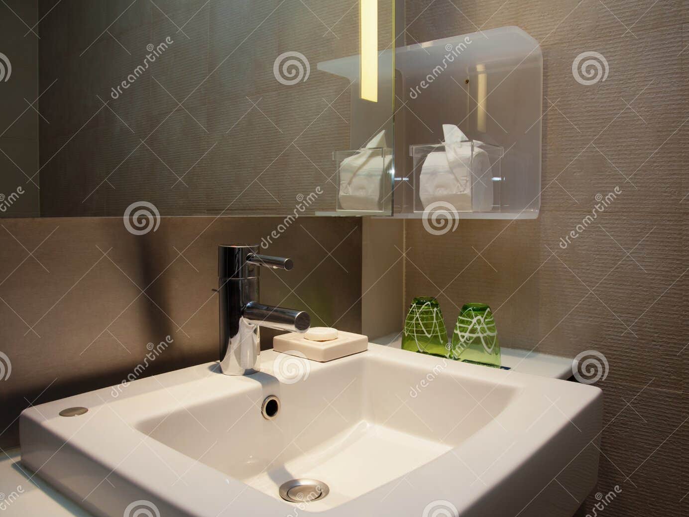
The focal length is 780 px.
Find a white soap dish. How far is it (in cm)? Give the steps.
Position in the image: (321, 346)
Edge pixels: (273, 346), (368, 344)
Size in the image = √((368 - 273)² + (346 - 344)²) = 95 px
Actual size ≈ 13.2 cm
Distance from the camera = focal length × actual size / size in the image = 780 × 13.2 / 95 = 108.4 cm
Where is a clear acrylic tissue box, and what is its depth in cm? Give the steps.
Position in the image: (457, 176)
Edge pixels: (413, 175), (502, 177)
Size in the image = √((502 - 413)² + (177 - 175)²) = 89 px
Actual size ≈ 13.0 cm
Distance from the camera = focal length × actual size / size in the image = 780 × 13.0 / 89 = 113.9 cm
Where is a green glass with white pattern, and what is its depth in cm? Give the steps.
Position in the image: (476, 336)
Edge pixels: (471, 302), (479, 363)
Size in the image = √((479 - 471)² + (363 - 302)²) = 62 px
Actual size ≈ 8.7 cm
Distance from the camera = focal length × actual size / size in the image = 780 × 8.7 / 62 = 109.5 cm
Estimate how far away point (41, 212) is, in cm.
84.3
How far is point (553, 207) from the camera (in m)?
1.169
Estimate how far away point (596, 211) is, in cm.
113.2
